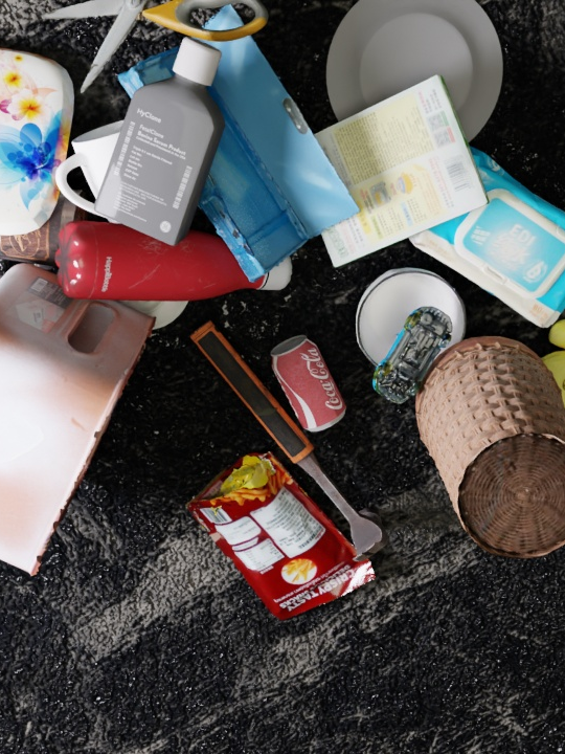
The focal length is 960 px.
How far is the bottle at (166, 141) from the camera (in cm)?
86.6
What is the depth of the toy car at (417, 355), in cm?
97.7
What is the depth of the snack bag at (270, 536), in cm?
110.0
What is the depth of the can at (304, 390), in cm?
104.2
